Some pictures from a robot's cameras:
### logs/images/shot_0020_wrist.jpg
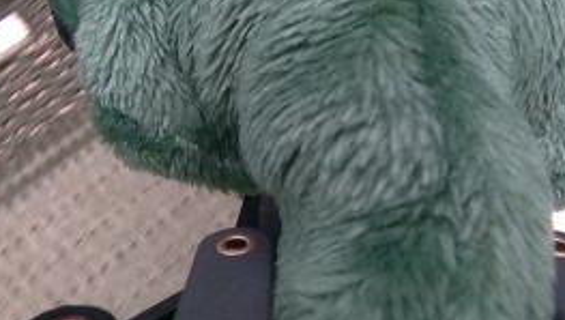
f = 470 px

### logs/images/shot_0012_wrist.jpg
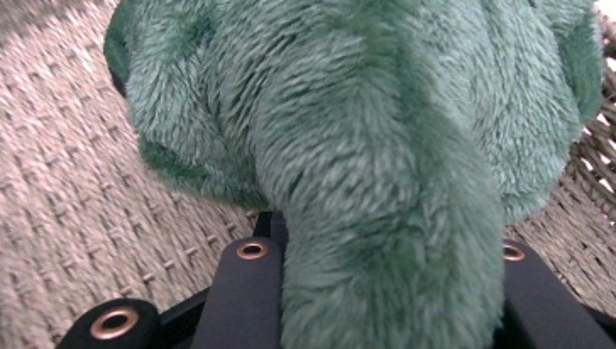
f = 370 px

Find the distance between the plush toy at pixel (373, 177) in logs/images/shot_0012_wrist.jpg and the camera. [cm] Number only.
6.3
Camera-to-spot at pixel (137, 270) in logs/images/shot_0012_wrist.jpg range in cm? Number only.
17.1
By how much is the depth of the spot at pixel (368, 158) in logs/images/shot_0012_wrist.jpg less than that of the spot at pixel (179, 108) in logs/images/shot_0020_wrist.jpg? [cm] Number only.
2.3
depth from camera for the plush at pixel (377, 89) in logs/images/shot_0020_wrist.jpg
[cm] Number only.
6.4
